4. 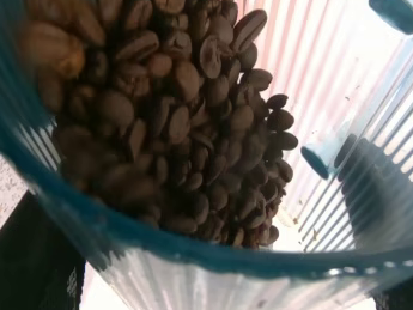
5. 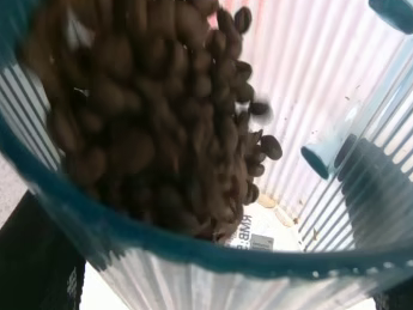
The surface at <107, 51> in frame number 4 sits 99 mm from the camera.
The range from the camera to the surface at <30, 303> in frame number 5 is 69 mm.
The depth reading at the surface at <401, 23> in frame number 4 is 115 mm.
